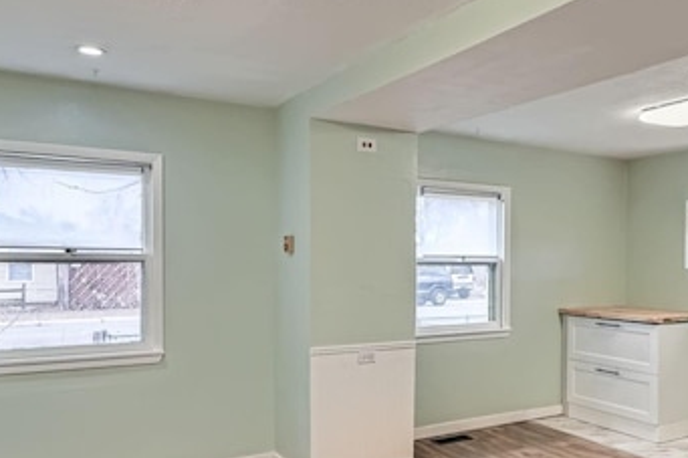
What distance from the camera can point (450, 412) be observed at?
16.5 feet

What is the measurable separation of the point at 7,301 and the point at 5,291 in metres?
0.06

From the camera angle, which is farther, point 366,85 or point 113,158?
point 113,158

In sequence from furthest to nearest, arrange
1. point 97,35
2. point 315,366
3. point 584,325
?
point 584,325 > point 315,366 > point 97,35

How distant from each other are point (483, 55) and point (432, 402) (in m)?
3.22

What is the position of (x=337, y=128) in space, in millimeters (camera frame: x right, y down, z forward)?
(-23, -612, 3881)

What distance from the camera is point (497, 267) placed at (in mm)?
5309

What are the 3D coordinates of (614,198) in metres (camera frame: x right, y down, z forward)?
(2.66, -0.30, 5.92)

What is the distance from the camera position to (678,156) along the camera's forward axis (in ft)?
18.0

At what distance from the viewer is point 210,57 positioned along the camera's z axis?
326cm

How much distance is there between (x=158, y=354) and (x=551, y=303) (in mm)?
3428

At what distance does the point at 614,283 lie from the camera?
590cm

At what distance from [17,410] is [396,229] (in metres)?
2.41

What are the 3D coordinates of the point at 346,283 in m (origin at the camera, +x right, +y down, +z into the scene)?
(0.02, 0.34, 3.90)

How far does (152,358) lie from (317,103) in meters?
1.83

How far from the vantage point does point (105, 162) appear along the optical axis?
386 centimetres

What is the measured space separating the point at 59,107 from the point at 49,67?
292 millimetres

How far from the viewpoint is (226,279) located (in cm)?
416

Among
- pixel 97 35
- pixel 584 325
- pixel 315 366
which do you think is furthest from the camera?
pixel 584 325

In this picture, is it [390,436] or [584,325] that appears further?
[584,325]

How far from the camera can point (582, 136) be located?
4.94 meters

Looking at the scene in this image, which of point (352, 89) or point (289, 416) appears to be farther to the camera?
point (289, 416)

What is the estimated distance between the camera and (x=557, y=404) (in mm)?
5497
